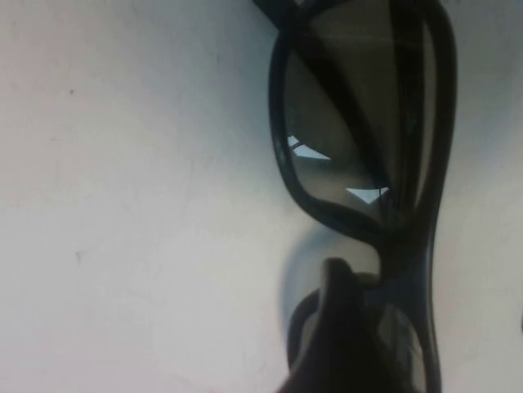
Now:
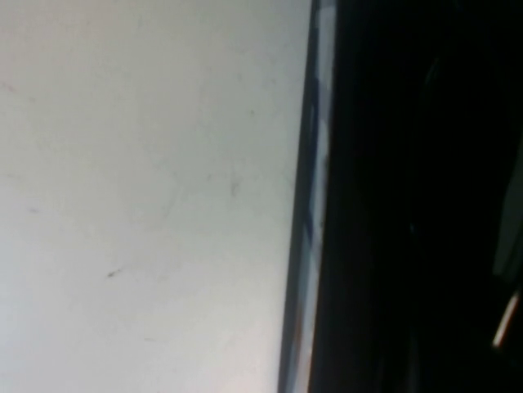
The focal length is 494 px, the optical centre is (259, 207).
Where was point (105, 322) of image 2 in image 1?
out of view
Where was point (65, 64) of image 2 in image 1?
out of view
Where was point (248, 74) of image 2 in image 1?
out of view
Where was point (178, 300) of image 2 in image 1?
out of view
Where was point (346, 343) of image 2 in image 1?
out of view
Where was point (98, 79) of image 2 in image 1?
out of view
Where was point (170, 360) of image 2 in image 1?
out of view
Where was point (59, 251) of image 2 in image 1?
out of view
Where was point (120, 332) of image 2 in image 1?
out of view
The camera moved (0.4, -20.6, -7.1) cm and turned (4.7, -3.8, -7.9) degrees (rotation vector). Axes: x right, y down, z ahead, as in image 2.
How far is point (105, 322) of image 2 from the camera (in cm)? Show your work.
Same point in image 1: out of view, so can't triangulate
Depth by eye ≈ 15.5 cm
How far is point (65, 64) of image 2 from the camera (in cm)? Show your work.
Same point in image 1: out of view, so can't triangulate
Depth by eye ≈ 13.2 cm
